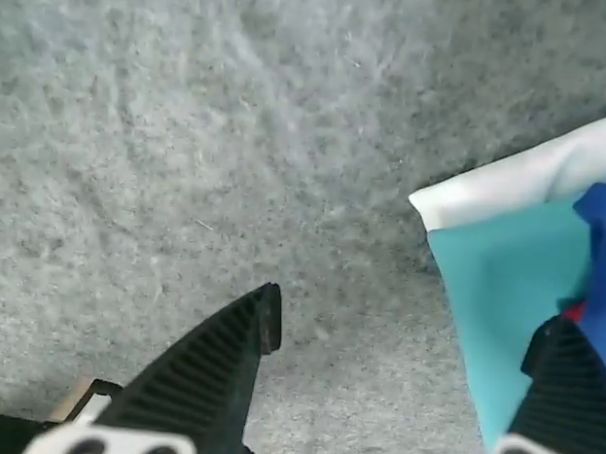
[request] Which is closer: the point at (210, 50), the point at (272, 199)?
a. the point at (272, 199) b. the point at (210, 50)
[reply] b
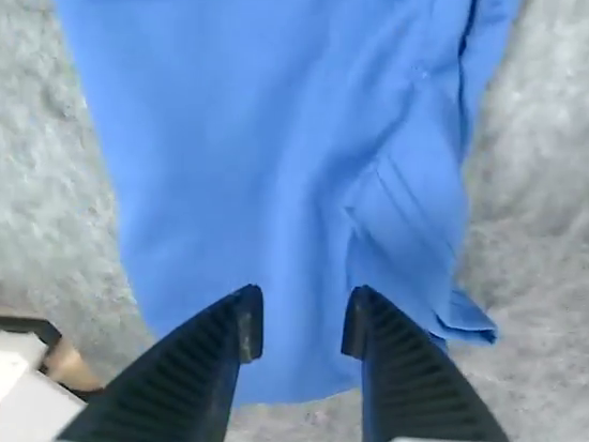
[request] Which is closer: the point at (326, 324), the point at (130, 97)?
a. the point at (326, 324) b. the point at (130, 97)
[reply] b
